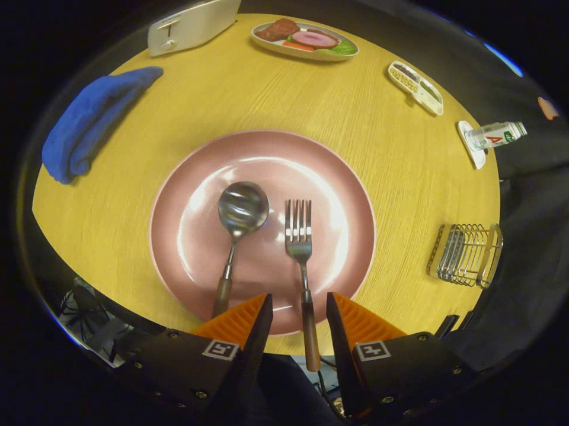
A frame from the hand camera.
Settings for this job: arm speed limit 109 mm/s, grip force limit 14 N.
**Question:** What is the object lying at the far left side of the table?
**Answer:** a blue cloth

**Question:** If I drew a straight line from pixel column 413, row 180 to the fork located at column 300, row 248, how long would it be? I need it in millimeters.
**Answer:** around 189 mm

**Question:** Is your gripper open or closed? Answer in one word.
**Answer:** Open

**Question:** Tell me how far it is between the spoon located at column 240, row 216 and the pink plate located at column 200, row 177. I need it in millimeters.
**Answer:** around 58 mm

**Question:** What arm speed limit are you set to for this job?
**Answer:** 109 mm/s

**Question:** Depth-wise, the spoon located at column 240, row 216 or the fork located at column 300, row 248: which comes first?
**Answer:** the spoon

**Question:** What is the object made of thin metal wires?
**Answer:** a wire rack

